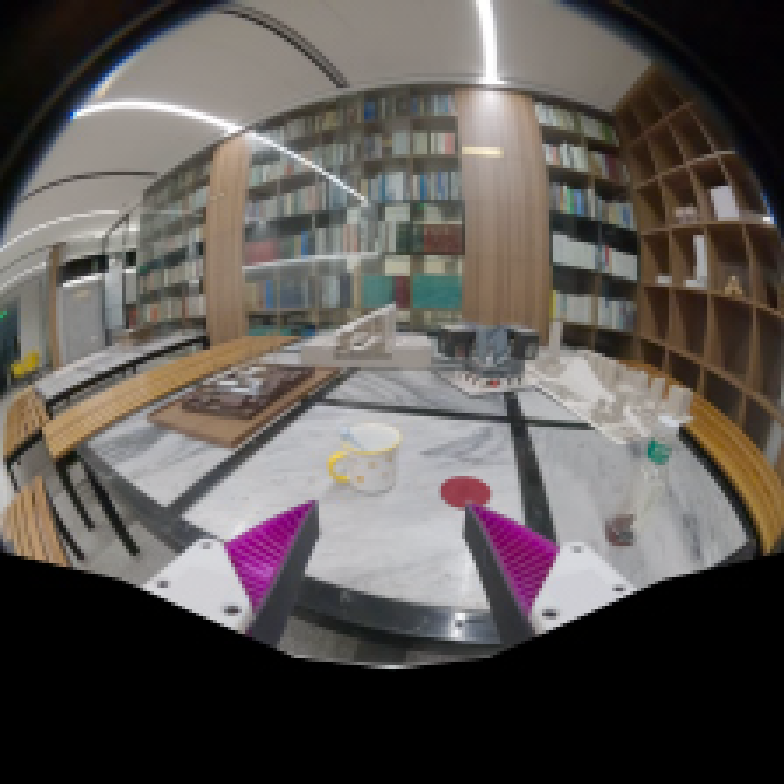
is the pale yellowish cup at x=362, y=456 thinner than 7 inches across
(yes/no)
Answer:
Yes.
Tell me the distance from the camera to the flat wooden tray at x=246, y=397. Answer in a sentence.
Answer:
In this image, the depth of the flat wooden tray at x=246, y=397 is roughly 30.4 inches.
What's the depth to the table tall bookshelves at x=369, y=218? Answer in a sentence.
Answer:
The estimated depth of the table tall bookshelves at x=369, y=218 from the camera is 94.0 inches.
